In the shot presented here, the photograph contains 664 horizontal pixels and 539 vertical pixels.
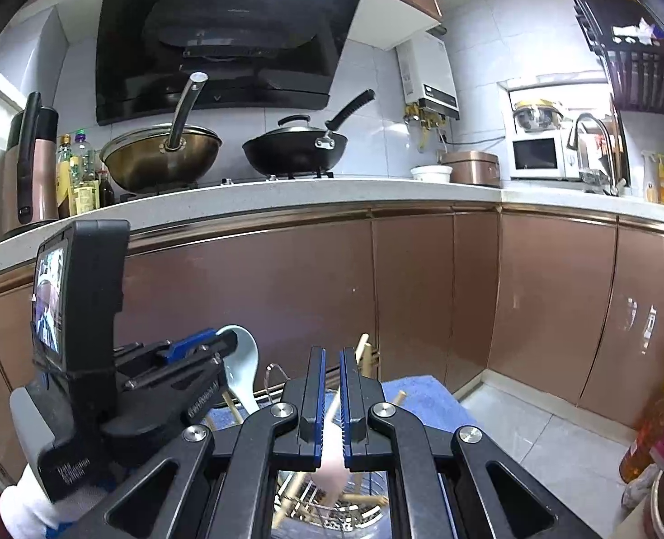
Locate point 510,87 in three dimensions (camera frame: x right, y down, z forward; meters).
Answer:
(1.028, -1.072, 1.110)

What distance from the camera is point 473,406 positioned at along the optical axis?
903 mm

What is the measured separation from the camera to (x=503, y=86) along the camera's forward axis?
3.706ft

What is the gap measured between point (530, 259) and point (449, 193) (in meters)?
0.419

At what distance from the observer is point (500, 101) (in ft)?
3.809

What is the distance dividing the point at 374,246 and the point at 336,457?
472mm

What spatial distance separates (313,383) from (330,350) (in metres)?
0.490

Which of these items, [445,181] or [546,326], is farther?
[445,181]

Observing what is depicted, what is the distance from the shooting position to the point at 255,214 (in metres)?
0.441

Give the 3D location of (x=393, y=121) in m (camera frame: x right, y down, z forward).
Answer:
(0.312, -0.760, 1.263)

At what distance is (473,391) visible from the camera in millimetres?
979

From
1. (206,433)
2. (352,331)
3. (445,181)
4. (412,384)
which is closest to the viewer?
(206,433)

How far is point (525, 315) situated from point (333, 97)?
1197 mm

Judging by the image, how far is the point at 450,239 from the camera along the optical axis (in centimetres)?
71.7

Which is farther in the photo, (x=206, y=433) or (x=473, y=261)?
(x=473, y=261)

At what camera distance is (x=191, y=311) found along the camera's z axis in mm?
410

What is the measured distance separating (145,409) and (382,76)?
157.7 cm

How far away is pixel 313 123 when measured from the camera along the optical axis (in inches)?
41.86

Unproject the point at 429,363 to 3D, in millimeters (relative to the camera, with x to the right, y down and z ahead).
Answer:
(292, 278, 762)

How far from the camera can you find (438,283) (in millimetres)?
714

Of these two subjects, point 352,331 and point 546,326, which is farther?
point 546,326

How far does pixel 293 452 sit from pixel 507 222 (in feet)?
3.362

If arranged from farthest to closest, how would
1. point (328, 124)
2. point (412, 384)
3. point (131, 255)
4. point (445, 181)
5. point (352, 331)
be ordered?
point (445, 181)
point (328, 124)
point (352, 331)
point (412, 384)
point (131, 255)
